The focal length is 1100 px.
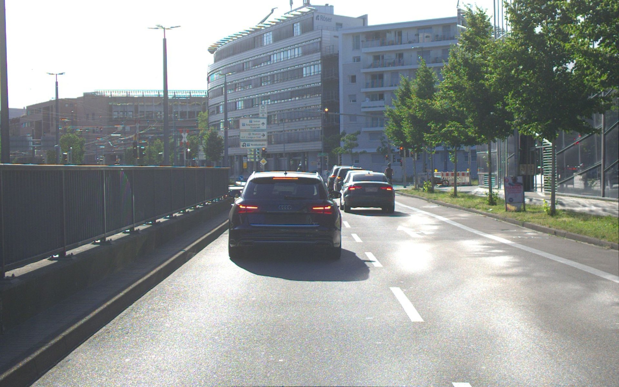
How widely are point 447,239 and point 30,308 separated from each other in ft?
41.1

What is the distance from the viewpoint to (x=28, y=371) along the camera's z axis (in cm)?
744

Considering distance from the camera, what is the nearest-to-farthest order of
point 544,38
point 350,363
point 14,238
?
point 350,363, point 14,238, point 544,38

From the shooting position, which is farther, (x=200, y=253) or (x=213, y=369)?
(x=200, y=253)

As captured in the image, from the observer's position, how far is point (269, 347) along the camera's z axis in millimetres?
8735

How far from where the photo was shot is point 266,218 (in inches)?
666

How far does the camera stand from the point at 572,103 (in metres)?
30.5

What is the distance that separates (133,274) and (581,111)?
20318 millimetres

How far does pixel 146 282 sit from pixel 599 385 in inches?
258

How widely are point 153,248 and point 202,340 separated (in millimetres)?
7333

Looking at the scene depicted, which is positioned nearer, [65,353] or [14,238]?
[65,353]

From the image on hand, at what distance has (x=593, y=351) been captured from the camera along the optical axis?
8.81m

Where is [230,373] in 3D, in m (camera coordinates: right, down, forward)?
(-0.54, 1.28, 7.75)

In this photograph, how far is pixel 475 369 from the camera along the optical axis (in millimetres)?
7972

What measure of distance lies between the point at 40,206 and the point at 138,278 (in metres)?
1.96

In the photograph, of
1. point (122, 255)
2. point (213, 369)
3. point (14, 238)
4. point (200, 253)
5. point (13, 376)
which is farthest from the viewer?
point (200, 253)

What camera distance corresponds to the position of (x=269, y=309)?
10804mm

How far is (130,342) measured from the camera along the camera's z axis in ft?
29.1

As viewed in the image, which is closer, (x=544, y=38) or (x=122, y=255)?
(x=122, y=255)

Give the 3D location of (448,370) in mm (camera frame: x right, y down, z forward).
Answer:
(1033, 1315, 8082)

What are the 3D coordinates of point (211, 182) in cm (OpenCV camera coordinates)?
(-247, -17, 2845)

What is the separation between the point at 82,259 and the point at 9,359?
4.33 m

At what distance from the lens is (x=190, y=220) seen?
21.9m
